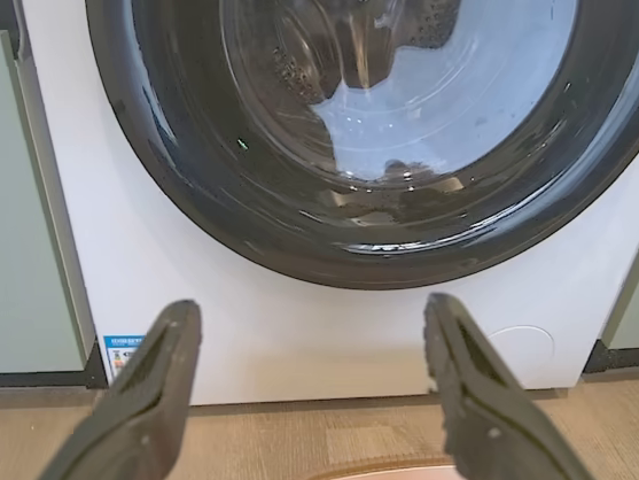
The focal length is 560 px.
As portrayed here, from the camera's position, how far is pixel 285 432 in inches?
27.28

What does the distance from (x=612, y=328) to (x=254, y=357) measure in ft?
1.495

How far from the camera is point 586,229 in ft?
1.956

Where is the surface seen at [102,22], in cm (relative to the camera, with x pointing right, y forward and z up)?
(-15.6, 40.7, 15.7)

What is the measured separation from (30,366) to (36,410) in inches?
3.86

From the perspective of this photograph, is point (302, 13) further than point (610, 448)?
No

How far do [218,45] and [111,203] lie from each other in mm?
179

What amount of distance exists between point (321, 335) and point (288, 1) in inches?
13.96

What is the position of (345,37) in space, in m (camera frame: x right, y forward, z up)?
(0.023, 0.481, 0.173)

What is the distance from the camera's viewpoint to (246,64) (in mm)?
476

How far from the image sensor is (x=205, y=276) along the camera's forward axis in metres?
0.578

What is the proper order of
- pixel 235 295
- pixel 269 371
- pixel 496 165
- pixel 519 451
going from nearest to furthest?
1. pixel 519 451
2. pixel 496 165
3. pixel 235 295
4. pixel 269 371

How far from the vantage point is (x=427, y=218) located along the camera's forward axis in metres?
0.536

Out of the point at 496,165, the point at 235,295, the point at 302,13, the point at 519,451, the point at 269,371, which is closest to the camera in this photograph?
the point at 519,451

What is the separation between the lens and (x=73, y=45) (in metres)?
0.440

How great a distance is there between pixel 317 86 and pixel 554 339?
0.432 meters

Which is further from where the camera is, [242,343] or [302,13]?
[242,343]

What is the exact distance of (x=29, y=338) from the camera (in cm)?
62.1

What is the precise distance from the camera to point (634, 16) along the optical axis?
449 millimetres

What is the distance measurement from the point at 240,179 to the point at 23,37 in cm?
20.3

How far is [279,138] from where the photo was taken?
51.4cm

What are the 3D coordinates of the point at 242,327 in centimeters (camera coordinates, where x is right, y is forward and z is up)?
(-8.5, 62.3, -9.7)
